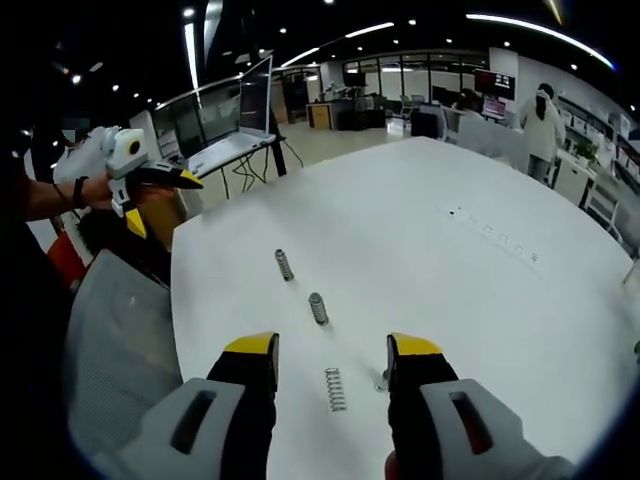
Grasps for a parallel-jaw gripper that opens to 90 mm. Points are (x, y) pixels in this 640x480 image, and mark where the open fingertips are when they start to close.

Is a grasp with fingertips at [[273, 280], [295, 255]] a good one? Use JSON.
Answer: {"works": true}

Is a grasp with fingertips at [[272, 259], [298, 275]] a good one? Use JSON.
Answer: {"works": true}

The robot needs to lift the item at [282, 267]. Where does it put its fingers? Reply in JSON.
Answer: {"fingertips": [[273, 271], [295, 262]]}

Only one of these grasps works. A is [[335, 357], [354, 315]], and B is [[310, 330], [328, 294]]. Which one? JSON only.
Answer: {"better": "B", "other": "misses"}

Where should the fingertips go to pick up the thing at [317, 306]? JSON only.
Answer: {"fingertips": [[305, 315], [333, 306]]}

